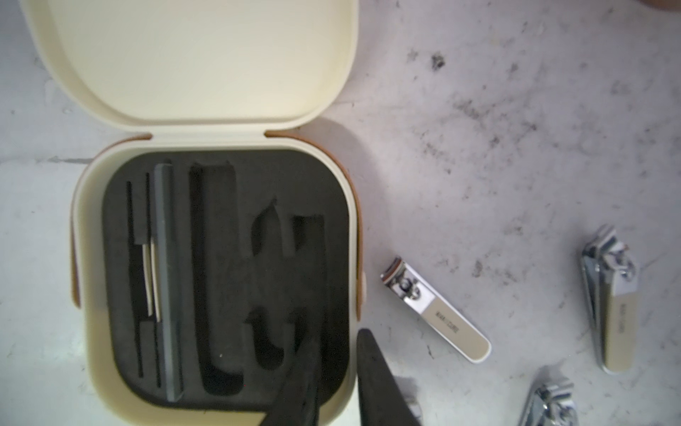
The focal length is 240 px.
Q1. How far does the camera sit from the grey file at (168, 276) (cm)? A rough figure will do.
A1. 9

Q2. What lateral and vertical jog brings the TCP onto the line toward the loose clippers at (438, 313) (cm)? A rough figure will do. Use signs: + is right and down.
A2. (+4, -1)

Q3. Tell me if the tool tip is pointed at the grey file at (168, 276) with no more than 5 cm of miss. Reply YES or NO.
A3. NO.

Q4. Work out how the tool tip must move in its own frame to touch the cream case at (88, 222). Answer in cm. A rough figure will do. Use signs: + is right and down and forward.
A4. (-9, -4, +1)

